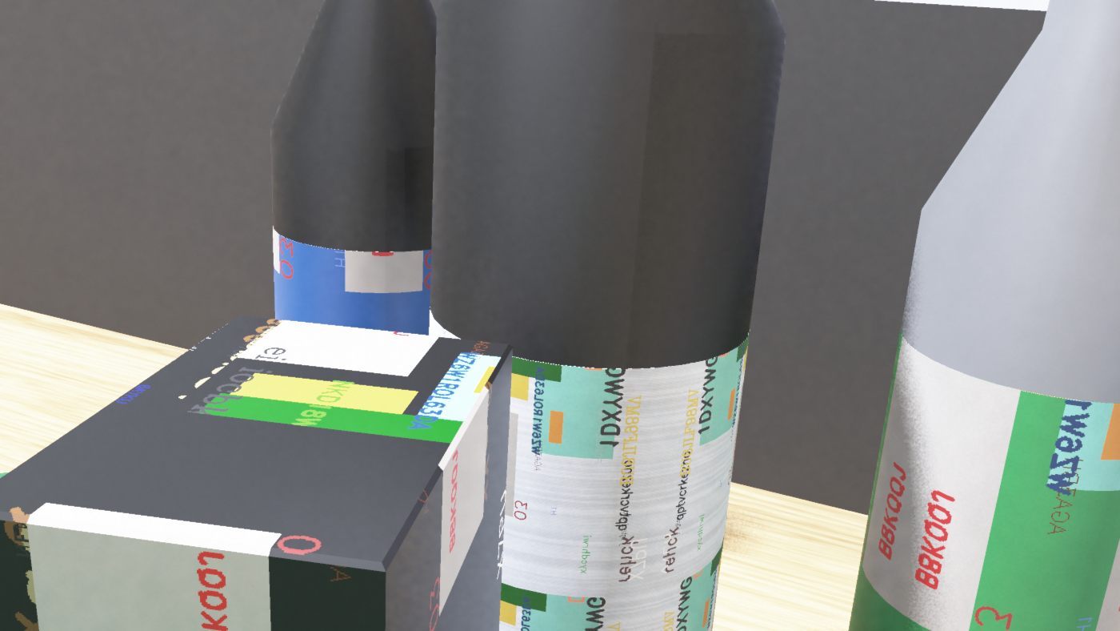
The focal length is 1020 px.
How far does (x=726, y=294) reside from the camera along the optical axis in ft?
0.818

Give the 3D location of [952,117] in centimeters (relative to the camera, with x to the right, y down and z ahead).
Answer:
(17.0, -8.6, 44.2)

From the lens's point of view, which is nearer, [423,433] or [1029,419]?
[423,433]

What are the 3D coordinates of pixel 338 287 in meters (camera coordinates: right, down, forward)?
(-0.077, -0.010, 0.352)

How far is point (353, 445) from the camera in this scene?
159mm

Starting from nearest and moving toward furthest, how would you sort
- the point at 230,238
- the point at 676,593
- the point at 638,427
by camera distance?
the point at 638,427
the point at 676,593
the point at 230,238

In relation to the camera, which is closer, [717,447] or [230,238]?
[717,447]

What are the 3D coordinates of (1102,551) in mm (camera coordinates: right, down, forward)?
(143, 62, 268)

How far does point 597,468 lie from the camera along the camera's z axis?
24.9 cm

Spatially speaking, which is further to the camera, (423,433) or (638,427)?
(638,427)

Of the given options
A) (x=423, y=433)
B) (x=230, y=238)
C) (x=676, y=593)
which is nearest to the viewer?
(x=423, y=433)

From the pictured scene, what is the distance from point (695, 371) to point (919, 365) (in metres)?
0.074

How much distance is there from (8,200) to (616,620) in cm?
60.3

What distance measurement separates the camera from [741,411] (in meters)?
0.517

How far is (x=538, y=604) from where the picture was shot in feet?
0.860

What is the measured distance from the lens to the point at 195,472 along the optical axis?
14.8 centimetres

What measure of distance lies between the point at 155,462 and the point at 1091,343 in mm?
215

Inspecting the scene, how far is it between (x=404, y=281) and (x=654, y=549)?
0.463 feet

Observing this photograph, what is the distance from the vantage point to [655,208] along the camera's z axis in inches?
9.08

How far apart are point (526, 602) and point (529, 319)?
7.7 cm

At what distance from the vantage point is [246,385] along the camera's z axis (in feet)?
0.588

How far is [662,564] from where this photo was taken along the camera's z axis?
0.264 m

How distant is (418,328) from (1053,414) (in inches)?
8.07
